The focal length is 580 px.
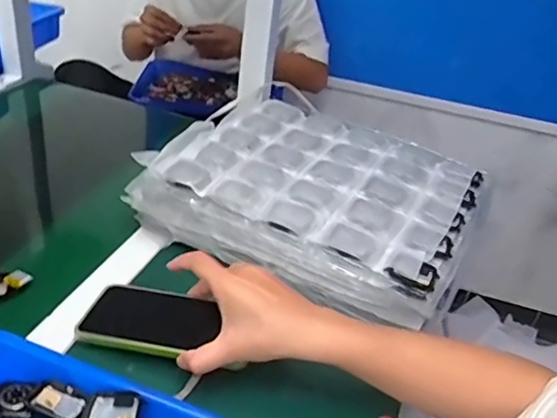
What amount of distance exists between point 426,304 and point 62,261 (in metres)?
0.760

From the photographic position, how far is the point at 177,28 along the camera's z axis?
1.087 metres

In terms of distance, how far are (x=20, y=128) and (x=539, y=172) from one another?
104.2 centimetres

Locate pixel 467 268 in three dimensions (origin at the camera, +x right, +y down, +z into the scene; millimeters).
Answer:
(472, 150, 1457)

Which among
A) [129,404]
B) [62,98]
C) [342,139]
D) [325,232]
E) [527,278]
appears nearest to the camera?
[129,404]

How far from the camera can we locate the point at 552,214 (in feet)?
4.299

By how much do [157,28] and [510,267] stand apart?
0.981 metres

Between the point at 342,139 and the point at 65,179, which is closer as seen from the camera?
the point at 342,139

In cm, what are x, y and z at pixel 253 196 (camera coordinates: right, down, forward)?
(-2.6, -1.3, 59.7)

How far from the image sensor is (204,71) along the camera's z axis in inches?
49.12

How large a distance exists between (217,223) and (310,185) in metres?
0.113

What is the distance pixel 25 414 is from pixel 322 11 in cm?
95.5

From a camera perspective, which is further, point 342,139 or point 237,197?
point 342,139

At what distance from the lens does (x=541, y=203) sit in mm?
1302

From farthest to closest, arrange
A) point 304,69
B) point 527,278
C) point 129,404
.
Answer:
point 527,278 > point 304,69 > point 129,404

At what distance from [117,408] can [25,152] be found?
2.363 feet

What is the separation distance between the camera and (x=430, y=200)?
62.9cm

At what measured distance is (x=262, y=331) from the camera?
1.498 feet

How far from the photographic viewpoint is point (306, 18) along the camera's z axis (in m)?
1.130

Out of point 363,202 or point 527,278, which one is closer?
point 363,202

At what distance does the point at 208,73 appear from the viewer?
1.235 m

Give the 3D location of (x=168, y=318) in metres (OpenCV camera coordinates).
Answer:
(-0.107, 0.106, 0.554)

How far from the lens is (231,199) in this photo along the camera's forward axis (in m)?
0.588
